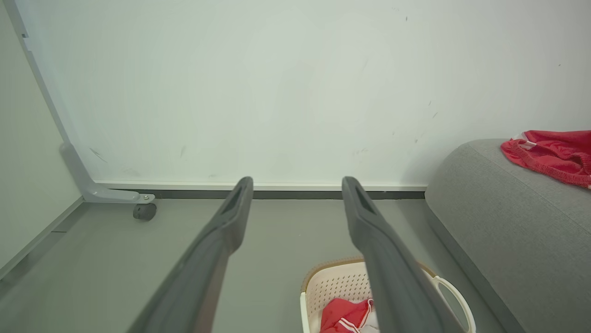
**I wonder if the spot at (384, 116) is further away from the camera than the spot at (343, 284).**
Yes

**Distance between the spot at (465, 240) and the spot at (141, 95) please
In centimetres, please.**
~92.4 cm

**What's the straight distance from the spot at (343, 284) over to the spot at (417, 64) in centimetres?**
~60.3 cm

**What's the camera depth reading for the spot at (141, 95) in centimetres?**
Close to 58.2 cm.

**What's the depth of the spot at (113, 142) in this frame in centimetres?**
It's 64.0 cm away.

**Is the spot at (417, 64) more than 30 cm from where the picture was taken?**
Yes

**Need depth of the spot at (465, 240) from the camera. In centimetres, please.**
Roughly 55.2 cm.

